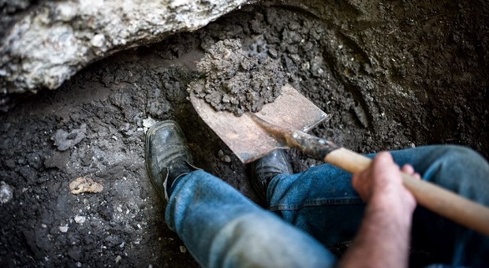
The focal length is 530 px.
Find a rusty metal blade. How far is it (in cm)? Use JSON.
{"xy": [251, 132], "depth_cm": 123.1}
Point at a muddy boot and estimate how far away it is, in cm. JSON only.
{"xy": [166, 156], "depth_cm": 131.5}
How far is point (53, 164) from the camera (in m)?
1.249
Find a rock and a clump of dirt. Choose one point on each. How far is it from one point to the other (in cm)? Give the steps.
Rock: pixel (69, 137), depth ≈ 126.6 cm
Clump of dirt: pixel (237, 79), depth ≈ 124.3 cm
Difference in the image plane ≈ 42.7 cm
Depth difference = 126.6 − 124.3 = 2.3 cm
Total distance = √(difference in the image plane² + depth difference²) = √(42.7² + 2.3²) = 42.8 cm
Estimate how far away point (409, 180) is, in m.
0.921
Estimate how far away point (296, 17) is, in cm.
139.7
